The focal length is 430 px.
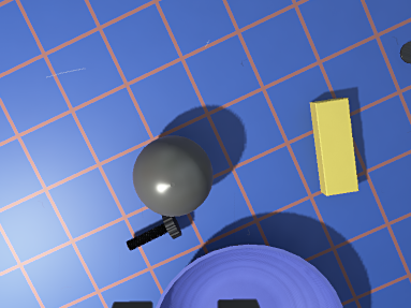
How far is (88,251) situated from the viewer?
1.297 feet

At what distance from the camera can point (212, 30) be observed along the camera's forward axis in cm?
37.2

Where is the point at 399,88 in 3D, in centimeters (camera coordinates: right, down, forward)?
(17.1, -5.9, 39.1)

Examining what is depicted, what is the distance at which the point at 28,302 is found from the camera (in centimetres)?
39.9

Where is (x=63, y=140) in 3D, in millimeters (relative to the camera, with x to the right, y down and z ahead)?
(-127, -13, 378)

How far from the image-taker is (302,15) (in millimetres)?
376

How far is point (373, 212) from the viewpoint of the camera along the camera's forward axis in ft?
1.336

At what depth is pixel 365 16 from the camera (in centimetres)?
37.9

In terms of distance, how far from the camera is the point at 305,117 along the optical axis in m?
0.389

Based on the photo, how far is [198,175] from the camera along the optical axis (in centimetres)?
33.0
